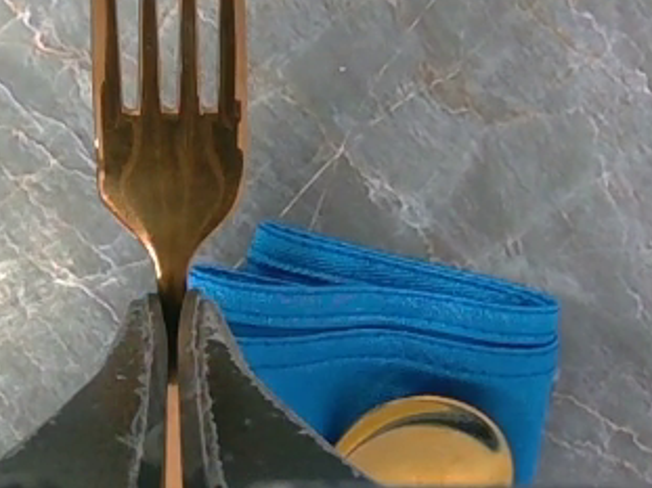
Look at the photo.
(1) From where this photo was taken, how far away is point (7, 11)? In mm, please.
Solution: It's about 187 mm away.
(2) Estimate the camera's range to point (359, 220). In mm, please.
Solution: Roughly 207 mm from the viewpoint.
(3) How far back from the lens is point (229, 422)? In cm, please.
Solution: The camera is 9.1 cm from point (229, 422).
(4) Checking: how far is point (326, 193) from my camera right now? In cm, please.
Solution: The camera is 20.5 cm from point (326, 193).
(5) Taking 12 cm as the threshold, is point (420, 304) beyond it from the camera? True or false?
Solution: True.
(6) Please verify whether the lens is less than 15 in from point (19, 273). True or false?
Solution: True.
